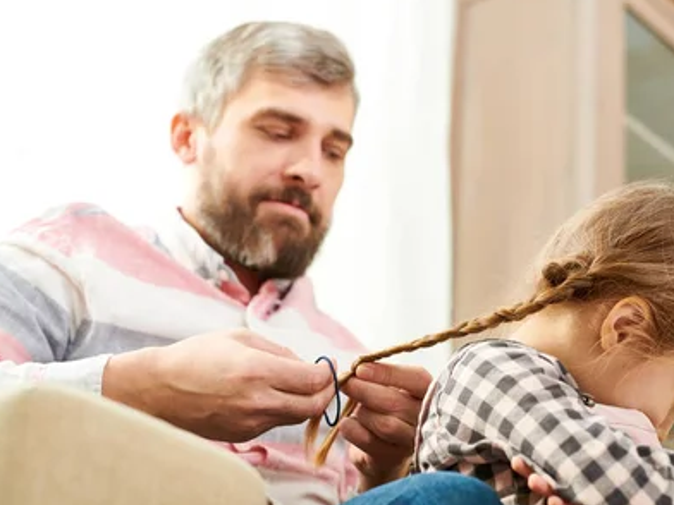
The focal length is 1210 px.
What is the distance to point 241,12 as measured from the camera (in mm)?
2133

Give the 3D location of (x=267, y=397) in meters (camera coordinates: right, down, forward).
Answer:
(-0.06, 0.13, 1.09)

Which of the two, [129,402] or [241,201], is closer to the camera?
[129,402]

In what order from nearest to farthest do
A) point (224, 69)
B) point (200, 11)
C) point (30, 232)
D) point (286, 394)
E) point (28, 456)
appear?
1. point (28, 456)
2. point (286, 394)
3. point (30, 232)
4. point (224, 69)
5. point (200, 11)

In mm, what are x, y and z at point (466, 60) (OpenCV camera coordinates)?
(286, -422, 2664)

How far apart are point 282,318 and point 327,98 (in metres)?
0.32

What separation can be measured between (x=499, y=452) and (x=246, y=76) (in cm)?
82

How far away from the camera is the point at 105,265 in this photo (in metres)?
1.42

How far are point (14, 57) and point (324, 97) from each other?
481 millimetres

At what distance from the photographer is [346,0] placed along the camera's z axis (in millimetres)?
2379

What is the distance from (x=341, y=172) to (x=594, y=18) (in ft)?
3.25

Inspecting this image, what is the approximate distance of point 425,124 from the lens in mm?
2519

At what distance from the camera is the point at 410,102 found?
2.49 metres

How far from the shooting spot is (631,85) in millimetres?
2578

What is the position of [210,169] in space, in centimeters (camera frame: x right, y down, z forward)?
(-17, -11, 167)

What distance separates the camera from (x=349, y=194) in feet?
7.50

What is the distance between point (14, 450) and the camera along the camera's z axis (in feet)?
2.31

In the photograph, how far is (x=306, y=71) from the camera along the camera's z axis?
1675 millimetres

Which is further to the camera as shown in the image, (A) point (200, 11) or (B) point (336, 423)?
(A) point (200, 11)

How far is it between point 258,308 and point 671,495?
732 mm

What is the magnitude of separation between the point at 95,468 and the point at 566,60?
76.5 inches

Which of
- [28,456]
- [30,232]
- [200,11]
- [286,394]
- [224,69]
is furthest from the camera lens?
[200,11]
